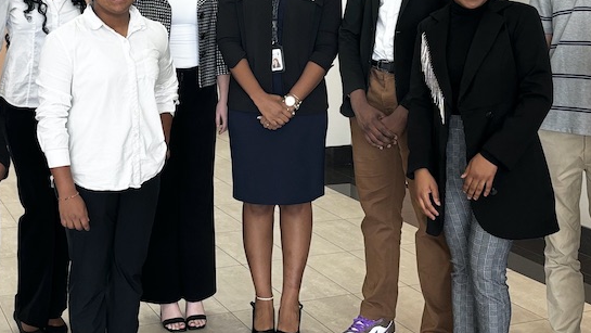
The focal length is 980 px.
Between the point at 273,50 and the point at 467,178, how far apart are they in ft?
3.22

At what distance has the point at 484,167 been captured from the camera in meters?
2.83

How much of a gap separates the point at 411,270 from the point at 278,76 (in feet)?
5.53

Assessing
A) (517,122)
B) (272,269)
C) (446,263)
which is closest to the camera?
(517,122)

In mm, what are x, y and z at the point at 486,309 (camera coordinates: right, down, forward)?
(572, 431, 2987)

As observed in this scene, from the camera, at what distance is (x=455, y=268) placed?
309 centimetres

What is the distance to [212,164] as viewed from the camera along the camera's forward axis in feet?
12.7

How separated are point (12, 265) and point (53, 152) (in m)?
2.19

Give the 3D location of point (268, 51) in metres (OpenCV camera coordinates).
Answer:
(-0.10, -0.41, 3.53)

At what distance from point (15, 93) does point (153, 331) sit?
3.75ft

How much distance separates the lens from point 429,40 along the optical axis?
2.96 m

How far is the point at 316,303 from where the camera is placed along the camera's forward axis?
4.35 m

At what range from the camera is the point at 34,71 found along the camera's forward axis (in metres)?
3.48

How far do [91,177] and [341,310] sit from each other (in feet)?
5.29

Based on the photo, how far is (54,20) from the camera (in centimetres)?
349

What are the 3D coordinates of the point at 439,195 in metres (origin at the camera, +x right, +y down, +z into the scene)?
(0.44, 0.09, 3.04)

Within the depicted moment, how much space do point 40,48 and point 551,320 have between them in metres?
2.06

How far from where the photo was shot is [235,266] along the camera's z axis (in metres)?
4.97

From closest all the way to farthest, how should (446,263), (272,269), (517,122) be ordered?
1. (517,122)
2. (446,263)
3. (272,269)

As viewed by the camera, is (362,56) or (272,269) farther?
(272,269)

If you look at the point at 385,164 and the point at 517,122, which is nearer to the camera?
the point at 517,122

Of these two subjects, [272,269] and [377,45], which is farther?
[272,269]

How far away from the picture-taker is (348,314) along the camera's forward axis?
4219 mm
